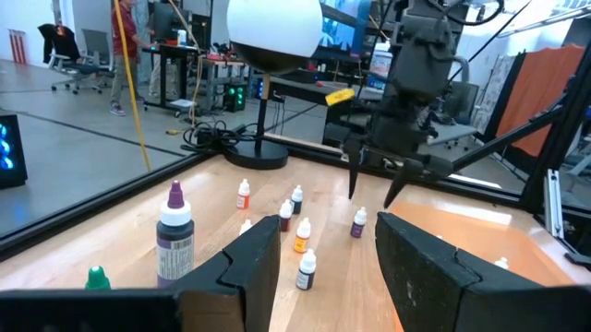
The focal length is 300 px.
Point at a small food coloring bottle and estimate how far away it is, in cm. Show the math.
Location: (305, 230)
Edges: (299, 251), (307, 217)
Apparent size = sqrt((307 - 299)^2 + (251 - 217)^2) = 35 px
Actual size: about 4.7 cm
Depth = focal length * actual size / apparent size = 300 * 4.7 / 35 = 40.3 cm
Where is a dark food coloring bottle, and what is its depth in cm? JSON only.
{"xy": [298, 194], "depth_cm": 49.5}
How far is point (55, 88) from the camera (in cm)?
473.4
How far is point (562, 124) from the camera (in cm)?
61.5
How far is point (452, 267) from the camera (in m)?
0.065
